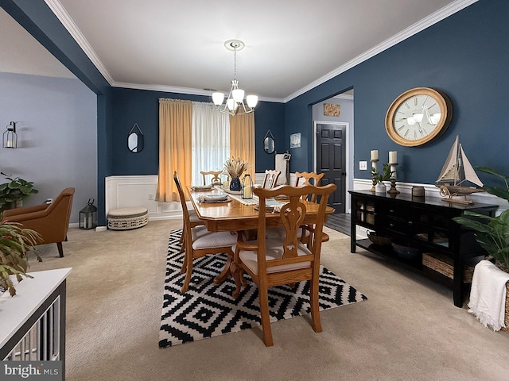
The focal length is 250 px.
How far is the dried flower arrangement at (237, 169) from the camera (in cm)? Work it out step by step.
Endpoints: (224, 165), (247, 165)
True size ≈ 27.8 cm
Size in the image = 247 - 224 = 23 px
Distance from the camera = focal length * true size / size in the image = 250 * 27.8 / 23 = 302.2 cm
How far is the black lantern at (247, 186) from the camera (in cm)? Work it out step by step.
Endpoints: (247, 173), (247, 199)
True size ≈ 25.9 cm
Size in the image = 199 - 173 = 26 px
Distance from the camera = focal length * true size / size in the image = 250 * 25.9 / 26 = 249.0 cm
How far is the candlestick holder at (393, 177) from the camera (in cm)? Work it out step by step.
Endpoints: (391, 163), (393, 195)
True size ≈ 35.5 cm
Size in the image = sqrt((393 - 391)^2 + (195 - 163)^2) = 32 px
Distance from the camera = focal length * true size / size in the image = 250 * 35.5 / 32 = 277.3 cm
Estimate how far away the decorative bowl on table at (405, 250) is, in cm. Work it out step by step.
Endpoints: (391, 246), (419, 253)
True size ≈ 28.8 cm
Size in the image = sqrt((419 - 391)^2 + (253 - 246)^2) = 29 px
Distance from the camera = focal length * true size / size in the image = 250 * 28.8 / 29 = 248.3 cm
